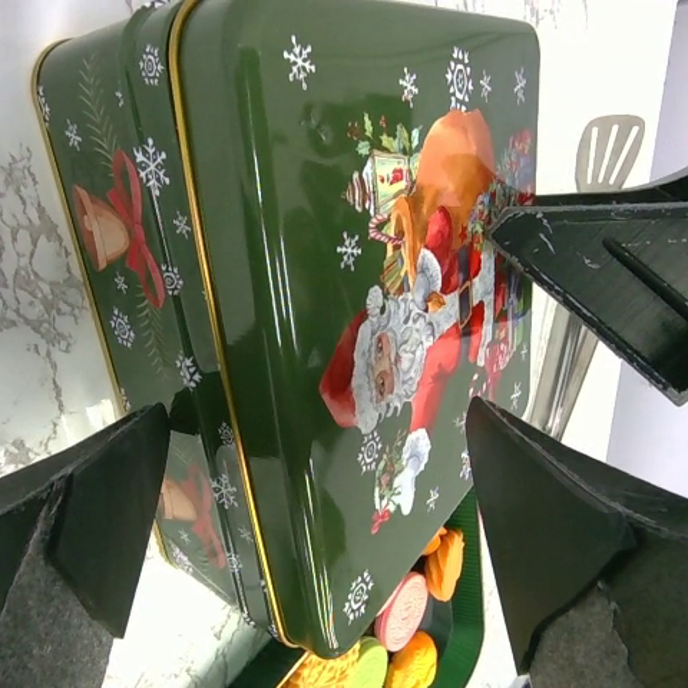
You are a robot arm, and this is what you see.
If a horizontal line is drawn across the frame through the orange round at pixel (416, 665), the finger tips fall above it.
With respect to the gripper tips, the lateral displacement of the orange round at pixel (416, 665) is 5.7 cm right.
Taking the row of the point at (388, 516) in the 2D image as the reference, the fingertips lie above it.
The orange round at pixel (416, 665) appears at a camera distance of 32.4 cm.
